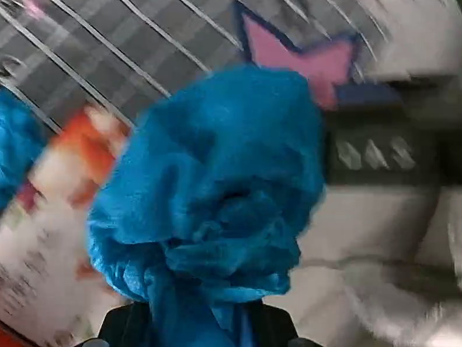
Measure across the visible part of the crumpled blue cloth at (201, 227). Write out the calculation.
True size: about 5.3 cm
Edges: (94, 198), (299, 255)
Size in pixels = sqrt((299 - 94)^2 + (255 - 198)^2) = 213 px
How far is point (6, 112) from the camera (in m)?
0.208
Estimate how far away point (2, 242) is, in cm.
19.2
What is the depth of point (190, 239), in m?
0.082
